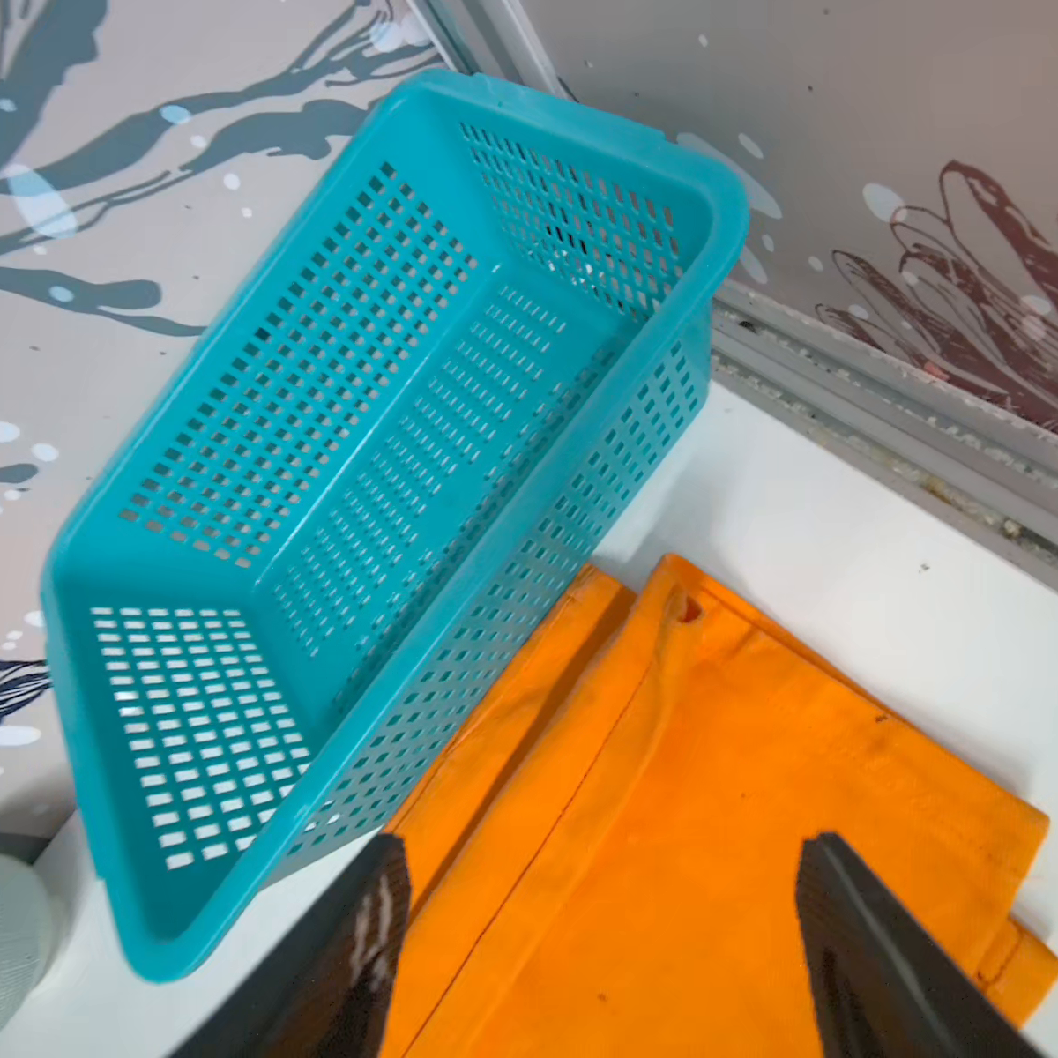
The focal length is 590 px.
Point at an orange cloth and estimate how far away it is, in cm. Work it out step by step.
Pixel: (606, 824)
Edge pixels: (401, 808), (1025, 804)
Span in pixels = √((1025 − 401)² + (808 − 804)²) = 624 px
True span ≈ 27.6 cm
Depth = focal length × true span / span in pixels = 590 × 27.6 / 624 = 26.1 cm
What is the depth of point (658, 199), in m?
0.239
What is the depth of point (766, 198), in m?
0.286
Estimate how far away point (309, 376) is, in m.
0.369
